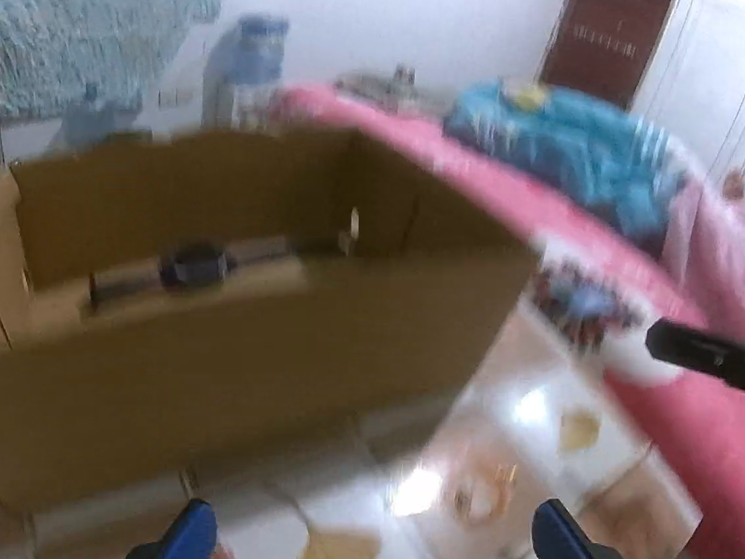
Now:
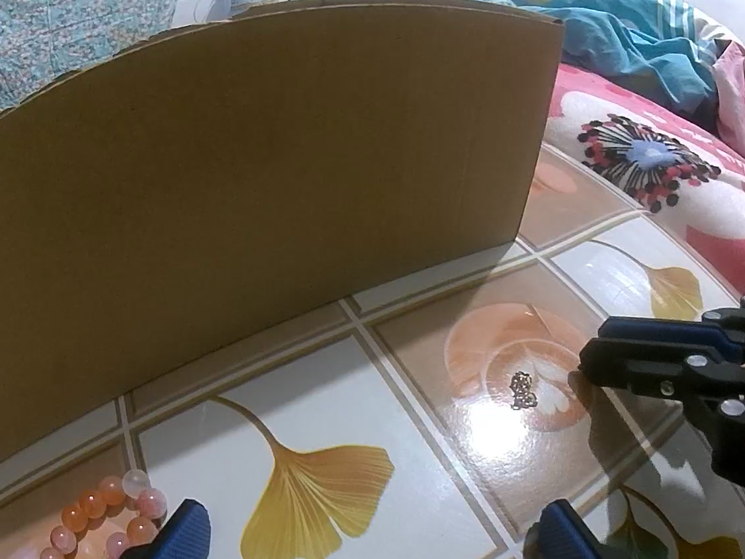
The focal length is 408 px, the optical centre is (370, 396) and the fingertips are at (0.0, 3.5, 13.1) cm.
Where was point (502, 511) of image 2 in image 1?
out of view
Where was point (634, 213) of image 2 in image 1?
[562, 360]
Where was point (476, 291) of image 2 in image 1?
[438, 424]
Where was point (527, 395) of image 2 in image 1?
[465, 500]
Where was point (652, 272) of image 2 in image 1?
[565, 414]
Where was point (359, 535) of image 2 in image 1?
out of view
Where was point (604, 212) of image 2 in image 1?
[538, 358]
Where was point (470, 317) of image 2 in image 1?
[433, 444]
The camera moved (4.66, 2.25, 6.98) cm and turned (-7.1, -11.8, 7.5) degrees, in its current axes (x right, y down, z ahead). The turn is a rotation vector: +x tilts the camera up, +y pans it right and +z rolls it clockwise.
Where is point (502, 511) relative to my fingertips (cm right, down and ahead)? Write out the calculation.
In image 1: out of view, so can't triangulate
Estimated depth ≈ 11.4 cm
Right of the camera ≈ 3.9 cm
Down from the camera ≈ 3.4 cm
From the fingertips = (right, down, depth) - fingertips = (3.9, 3.4, 11.4) - (0.0, 3.5, 13.1) = (3.9, -0.1, -1.7) cm
Would closing now pinch that exact spot? maybe
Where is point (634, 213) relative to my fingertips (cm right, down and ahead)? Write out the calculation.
In image 1: (562, 360)
Lens distortion: too large to triangulate
Estimated depth ≈ 19.0 cm
Right of the camera ≈ 15.9 cm
Down from the camera ≈ -11.1 cm
From the fingertips = (right, down, depth) - fingertips = (15.9, -11.1, 19.0) - (0.0, 3.5, 13.1) = (15.9, -14.6, 5.9) cm
Would closing now pinch that exact spot? no
